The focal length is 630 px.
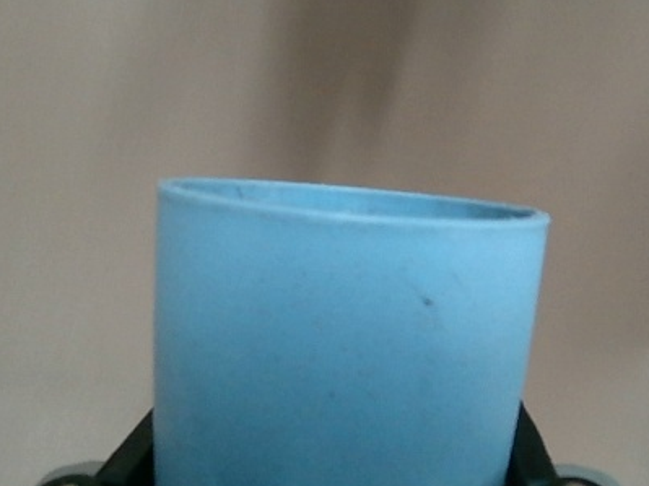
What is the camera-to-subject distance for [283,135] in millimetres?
429

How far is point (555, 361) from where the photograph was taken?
48.6cm

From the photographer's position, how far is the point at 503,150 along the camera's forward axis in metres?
0.452

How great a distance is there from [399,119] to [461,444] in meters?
0.341

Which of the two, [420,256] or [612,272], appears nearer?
[420,256]

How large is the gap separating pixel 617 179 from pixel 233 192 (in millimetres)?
385

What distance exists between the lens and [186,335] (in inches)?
4.90

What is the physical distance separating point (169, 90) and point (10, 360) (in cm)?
20.3

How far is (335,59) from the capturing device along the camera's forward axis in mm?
425

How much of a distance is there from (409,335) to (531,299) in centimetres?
3.5

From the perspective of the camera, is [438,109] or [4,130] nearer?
[4,130]

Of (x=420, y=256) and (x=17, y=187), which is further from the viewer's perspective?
(x=17, y=187)

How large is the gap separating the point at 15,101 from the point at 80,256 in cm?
10.4

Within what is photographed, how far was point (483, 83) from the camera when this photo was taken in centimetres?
44.1

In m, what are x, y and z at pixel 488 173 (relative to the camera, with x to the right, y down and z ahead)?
(0.121, -0.051, 0.453)

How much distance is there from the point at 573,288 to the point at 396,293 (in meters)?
0.410

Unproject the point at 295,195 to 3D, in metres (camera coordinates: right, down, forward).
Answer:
(-0.008, -0.014, 0.188)

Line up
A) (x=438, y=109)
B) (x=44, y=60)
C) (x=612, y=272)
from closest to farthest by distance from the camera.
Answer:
1. (x=44, y=60)
2. (x=438, y=109)
3. (x=612, y=272)

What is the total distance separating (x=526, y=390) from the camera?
487 millimetres

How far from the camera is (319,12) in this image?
41.8 cm

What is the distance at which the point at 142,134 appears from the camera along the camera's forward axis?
1.368ft

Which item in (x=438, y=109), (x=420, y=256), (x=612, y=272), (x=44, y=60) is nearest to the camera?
(x=420, y=256)

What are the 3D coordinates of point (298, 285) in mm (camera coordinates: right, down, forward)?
(-4, 7, 111)
